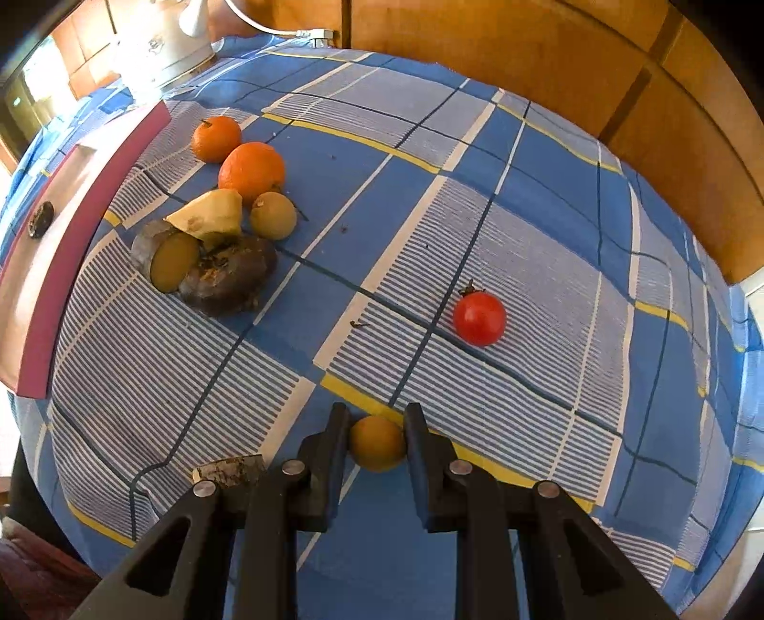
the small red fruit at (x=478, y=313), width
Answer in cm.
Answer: roughly 2.5 centimeters
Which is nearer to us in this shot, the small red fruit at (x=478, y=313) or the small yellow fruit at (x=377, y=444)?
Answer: That's the small yellow fruit.
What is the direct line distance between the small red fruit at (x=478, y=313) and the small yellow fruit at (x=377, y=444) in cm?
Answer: Approximately 7.2 centimeters.
